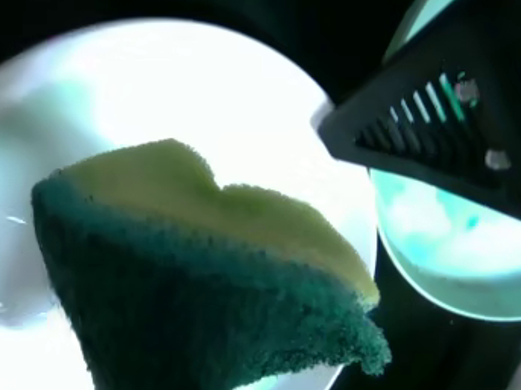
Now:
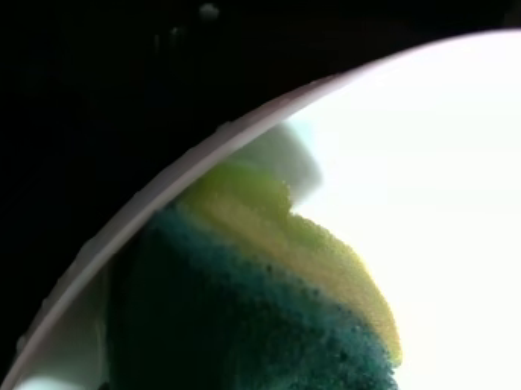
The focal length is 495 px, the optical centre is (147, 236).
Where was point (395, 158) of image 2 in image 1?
[100, 120]
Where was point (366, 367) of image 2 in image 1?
moved
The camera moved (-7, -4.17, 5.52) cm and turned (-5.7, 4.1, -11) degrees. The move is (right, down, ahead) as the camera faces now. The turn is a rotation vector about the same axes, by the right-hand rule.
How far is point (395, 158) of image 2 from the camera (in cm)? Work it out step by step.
Same point in image 1: (100, 120)
Lens distortion: small
Without the rotation = (100, 120) rotated by (5.7, -4.1, 11) degrees = (91, 55)
Disparity in x = 91 − 395 = -304 px
Pixels from centre = 91 − 147 = -56 px
Depth = (focal length × move right − pixels from centre × move ahead) / disparity = (495 × (-7) − (-56) × 5.52) / (-304) = (-3465 − (-309.12)) / (-304) = -3155.88 / (-304) = 10.4 cm
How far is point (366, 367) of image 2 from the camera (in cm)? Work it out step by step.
Same point in image 1: it moved, so can't triangulate
Depth ≈ 7.8 cm
